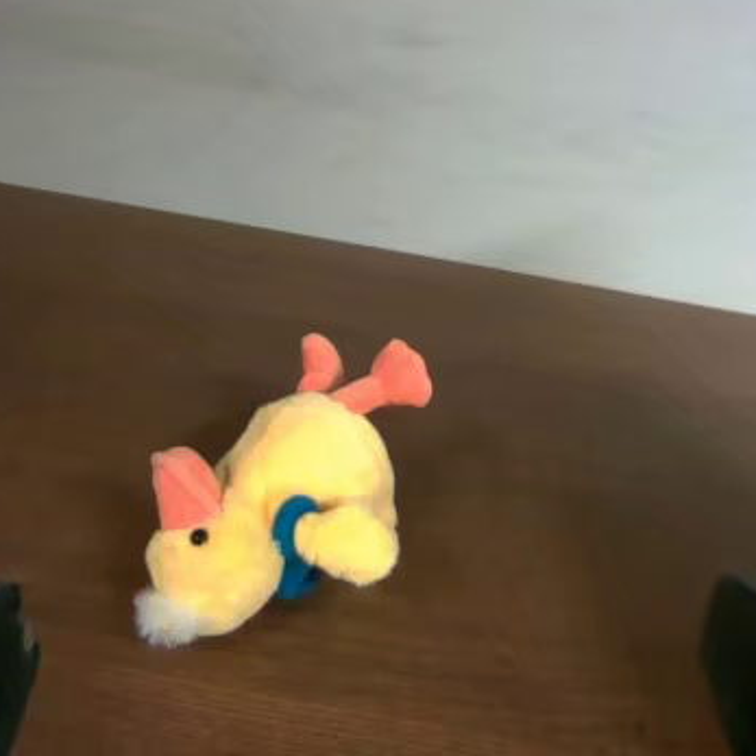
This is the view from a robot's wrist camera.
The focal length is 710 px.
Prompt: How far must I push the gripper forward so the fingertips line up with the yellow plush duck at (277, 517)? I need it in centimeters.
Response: 14.5 cm.

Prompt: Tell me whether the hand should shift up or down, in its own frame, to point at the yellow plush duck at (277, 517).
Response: Down.

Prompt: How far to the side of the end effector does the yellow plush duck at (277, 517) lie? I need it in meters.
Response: 0.037 m to the left.

